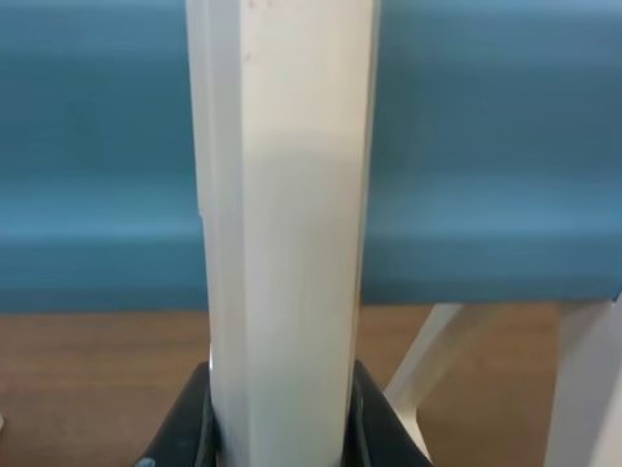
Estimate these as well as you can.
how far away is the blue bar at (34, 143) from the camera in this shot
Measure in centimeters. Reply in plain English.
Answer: The estimated depth of the blue bar at (34, 143) from the camera is 7.9 centimetres.
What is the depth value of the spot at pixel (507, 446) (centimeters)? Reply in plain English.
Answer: From the viewpoint of this photo, the spot at pixel (507, 446) is 30.0 centimetres away.
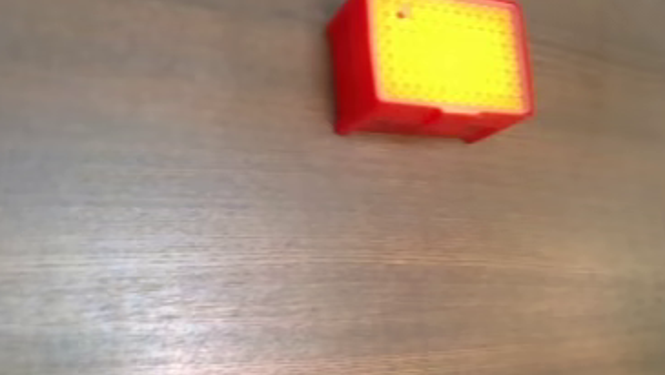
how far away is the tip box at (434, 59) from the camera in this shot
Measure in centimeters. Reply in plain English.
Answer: The estimated depth of the tip box at (434, 59) from the camera is 38.4 centimetres.
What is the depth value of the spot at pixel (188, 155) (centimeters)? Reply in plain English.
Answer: From the viewpoint of this photo, the spot at pixel (188, 155) is 35.9 centimetres away.
